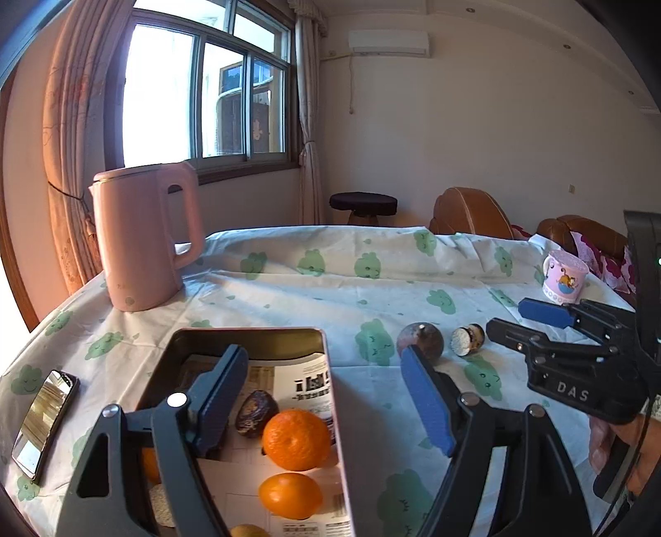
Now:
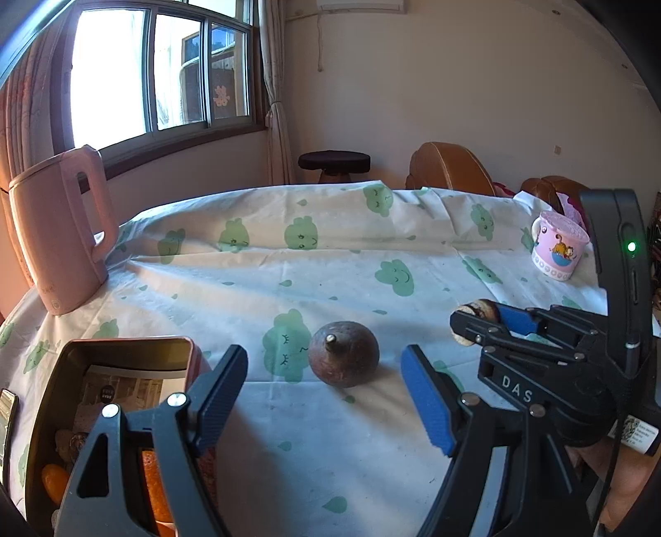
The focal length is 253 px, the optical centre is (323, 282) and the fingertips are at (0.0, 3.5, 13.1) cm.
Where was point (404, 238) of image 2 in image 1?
[445, 274]
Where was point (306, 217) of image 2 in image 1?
[371, 253]
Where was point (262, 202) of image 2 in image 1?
[335, 237]
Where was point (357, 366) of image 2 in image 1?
[435, 350]
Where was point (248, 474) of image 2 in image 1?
[363, 427]
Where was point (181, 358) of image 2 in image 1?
[300, 347]
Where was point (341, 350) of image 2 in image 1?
[425, 337]
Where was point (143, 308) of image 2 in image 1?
[238, 313]
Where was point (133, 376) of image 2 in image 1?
[242, 365]
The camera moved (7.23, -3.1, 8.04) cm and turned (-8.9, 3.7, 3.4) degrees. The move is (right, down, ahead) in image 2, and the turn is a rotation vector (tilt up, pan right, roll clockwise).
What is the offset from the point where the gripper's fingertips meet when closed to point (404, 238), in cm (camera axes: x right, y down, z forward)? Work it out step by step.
Same point in image 1: (445, 274)
Lens distortion: too large to triangulate
Depth by eye ≈ 32.8 cm
Right of the camera ≈ 11.1 cm
Down from the camera ≈ -6.0 cm
Offset = (right, down, depth) - fingertips = (11.1, -6.0, 32.8) - (0.0, 3.5, 13.1) = (11.1, -9.5, 19.7) cm
Would closing now pinch that exact spot? no
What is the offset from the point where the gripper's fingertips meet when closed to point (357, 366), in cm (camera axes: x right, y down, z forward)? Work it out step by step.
Same point in image 1: (435, 350)
Lens distortion: small
Corrected for the turn = (435, 350) rotated by (8.9, -3.7, -3.4) degrees = (416, 302)
Disparity in y = 302 - 366 = -64 px
Pixels from centre = 302 - 282 = 20 px
Depth = (focal length * move down - pixels from centre * move ahead) / disparity = (253 * (-3.1) - 20 * 8.04) / (-64) = (-784.3 - 160.8) / (-64) = -945.1 / (-64) = 14.8 cm
Right of the camera ≈ 2.1 cm
Down from the camera ≈ 5.1 cm
Offset = (right, down, depth) - fingertips = (2.1, 5.1, 14.8) - (0.0, 3.5, 13.1) = (2.1, 1.6, 1.7) cm
Would closing now pinch that exact spot? no
